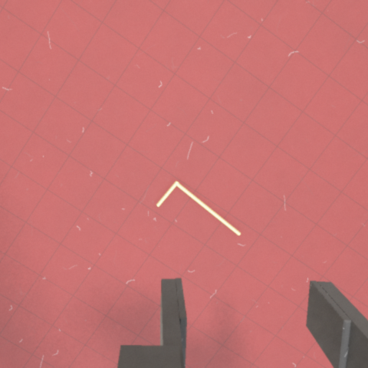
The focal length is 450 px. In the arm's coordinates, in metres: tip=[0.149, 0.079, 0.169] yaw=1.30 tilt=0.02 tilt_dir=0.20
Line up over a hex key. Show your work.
Hex key: pixel (199, 202)
Where the gripper would land: (193, 185)
Error right in the image ≈ 0.006 m
Error up in the image ≈ -0.015 m
Image right, in the arm's axes = (cos(yaw), sin(yaw)) = (cos(1.30), sin(1.30)) = (0.267, 0.964)
Image up, in the arm's axes = (-sin(yaw), cos(yaw)) = (-0.964, 0.267)
Move = error right * image right + error up * image up = 0.006 * (0.267, 0.964) + (-0.015) * (-0.964, 0.267) = (0.016, 0.002) m
New position = tip + move = (0.149, 0.079) + (0.016, 0.002) = (0.165, 0.081) m
Distance to move = sqrt(0.016^2 + 0.002^2) = 0.016 m
Lined up before the move (within 0.02 m)? 0.016 < 0.02, so yes
